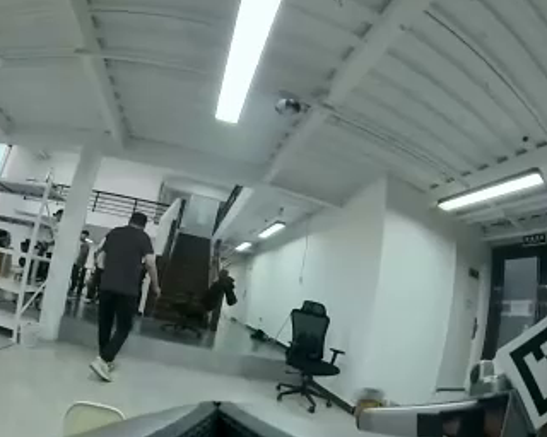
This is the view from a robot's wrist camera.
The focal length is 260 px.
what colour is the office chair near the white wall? the office chair is black.
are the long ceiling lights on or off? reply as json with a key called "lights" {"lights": "on"}
What's the z-distance of the person at (120, 291) from the camera? Roughly is fine. Spell it out. one hundred ninety-seven centimetres
camera to the surface at (358, 128) distance pls
Roughly is fine. Spell it out. two hundred sixty-two centimetres
Tell me the distance between the camera and the spot at (93, 419). Roughly is fine. Spell it out. forty-three centimetres
What is the distance between the camera and the surface at (313, 236)? Roughly is fine. Spell it out. four hundred forty-eight centimetres
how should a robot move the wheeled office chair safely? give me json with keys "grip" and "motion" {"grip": "hold the backrest firmly", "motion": "push it slowly so it rolls on its wheels, and don't lift or tip it"}
